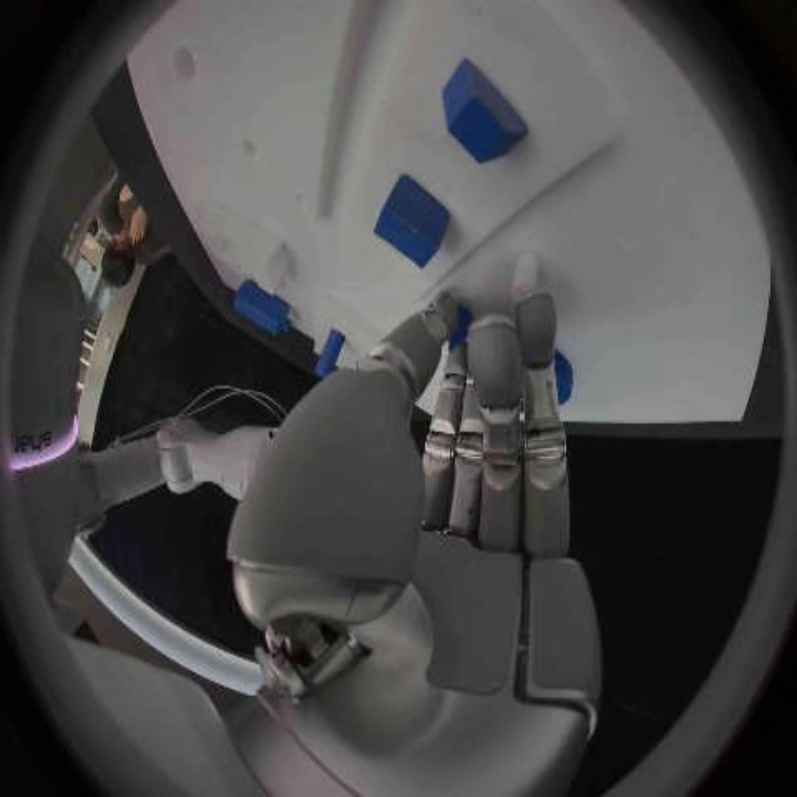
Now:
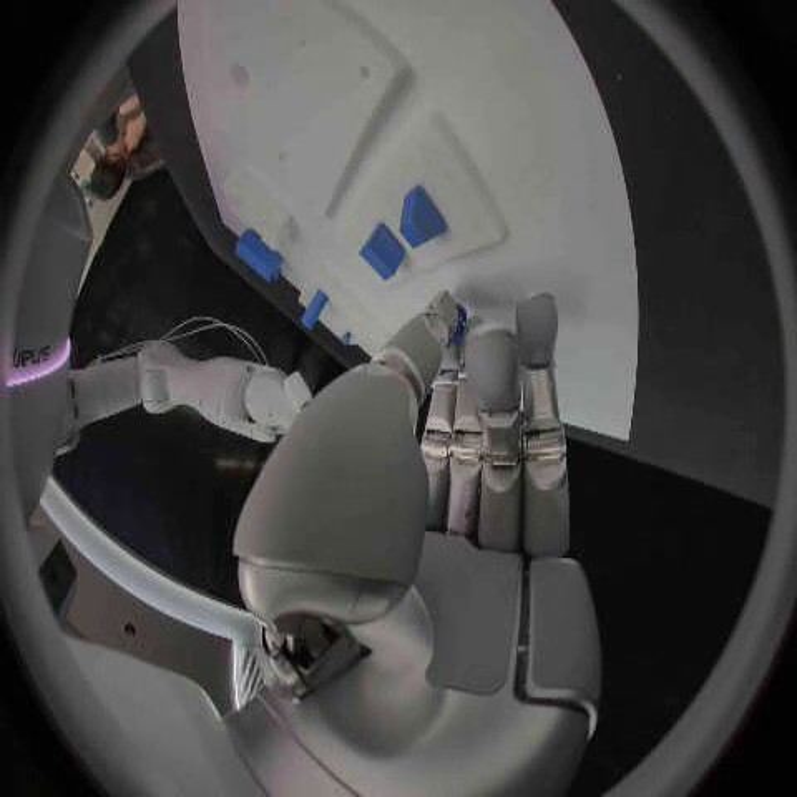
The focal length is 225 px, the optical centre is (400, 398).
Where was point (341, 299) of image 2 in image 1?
[359, 333]
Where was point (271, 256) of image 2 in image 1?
[272, 303]
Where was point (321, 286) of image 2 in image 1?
[334, 324]
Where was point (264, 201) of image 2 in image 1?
[248, 232]
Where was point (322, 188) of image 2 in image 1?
[307, 167]
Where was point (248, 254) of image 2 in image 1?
[248, 308]
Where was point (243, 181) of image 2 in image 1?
[223, 217]
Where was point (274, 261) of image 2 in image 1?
[277, 309]
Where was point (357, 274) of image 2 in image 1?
[377, 291]
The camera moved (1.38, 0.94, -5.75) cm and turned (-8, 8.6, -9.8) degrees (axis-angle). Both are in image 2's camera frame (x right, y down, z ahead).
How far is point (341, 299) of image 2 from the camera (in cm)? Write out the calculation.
In image 1: (359, 333)
Lens distortion: too large to triangulate
Estimated depth ≈ 24.1 cm
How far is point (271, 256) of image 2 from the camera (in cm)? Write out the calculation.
In image 1: (272, 303)
Lens distortion: too large to triangulate
Estimated depth ≈ 23.6 cm
